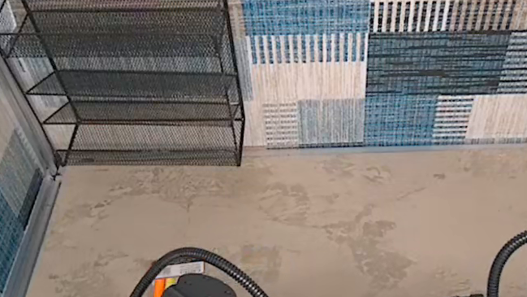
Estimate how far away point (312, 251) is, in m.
1.078
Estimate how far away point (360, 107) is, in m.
1.193
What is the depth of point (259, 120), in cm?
120.3
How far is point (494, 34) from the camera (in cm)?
107.8
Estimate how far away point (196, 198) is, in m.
1.159
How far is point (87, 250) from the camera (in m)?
1.083
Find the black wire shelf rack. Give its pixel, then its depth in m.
(113, 72), 1.117 m
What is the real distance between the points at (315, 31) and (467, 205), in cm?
42.1
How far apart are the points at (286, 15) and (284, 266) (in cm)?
42.6
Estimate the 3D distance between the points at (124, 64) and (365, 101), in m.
0.449
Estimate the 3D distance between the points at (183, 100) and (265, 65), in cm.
17.8
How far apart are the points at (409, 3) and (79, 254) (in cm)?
71.1
